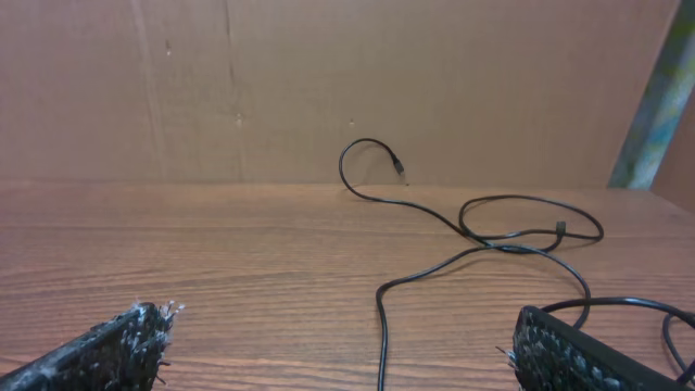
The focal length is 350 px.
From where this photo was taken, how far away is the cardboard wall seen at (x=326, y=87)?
Approx. 57.6 centimeters.

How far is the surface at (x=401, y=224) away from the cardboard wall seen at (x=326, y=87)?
Approx. 25.3 centimeters.

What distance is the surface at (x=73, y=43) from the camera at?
Approx. 55.1 centimeters.

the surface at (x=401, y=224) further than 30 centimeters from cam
Yes.

